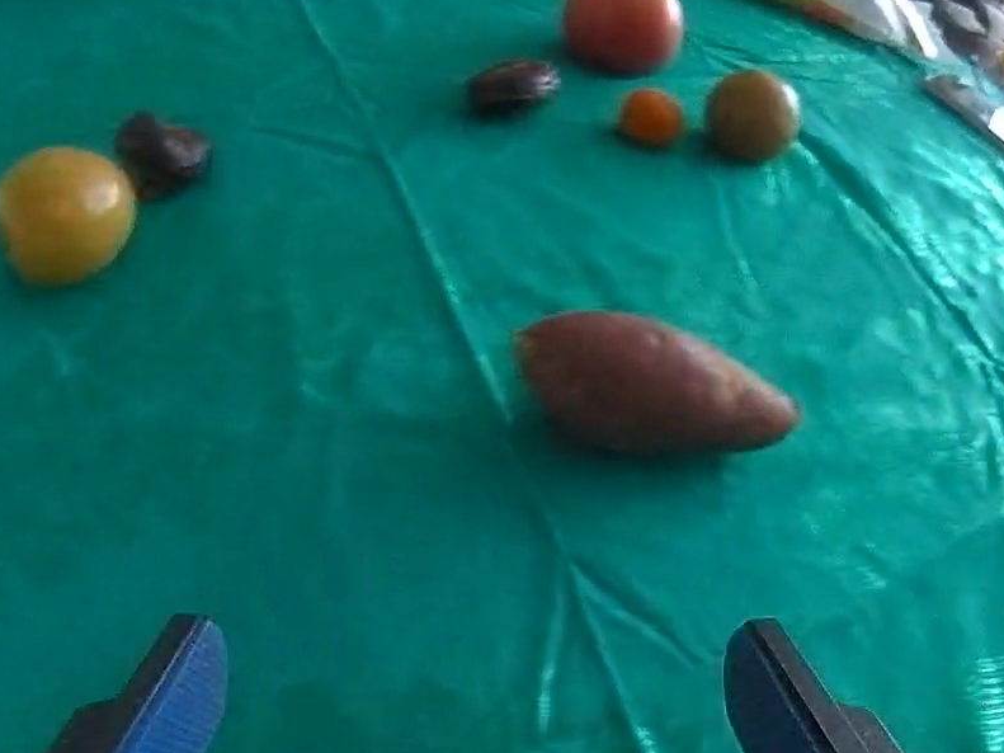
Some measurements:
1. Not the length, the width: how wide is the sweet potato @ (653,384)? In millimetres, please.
39 millimetres
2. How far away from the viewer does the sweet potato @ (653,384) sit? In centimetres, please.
21.3 centimetres
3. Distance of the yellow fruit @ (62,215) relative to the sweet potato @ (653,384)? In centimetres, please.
19.2 centimetres
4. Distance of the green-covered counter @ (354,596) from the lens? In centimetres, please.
19.7 centimetres
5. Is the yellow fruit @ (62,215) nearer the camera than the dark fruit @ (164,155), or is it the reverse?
the yellow fruit
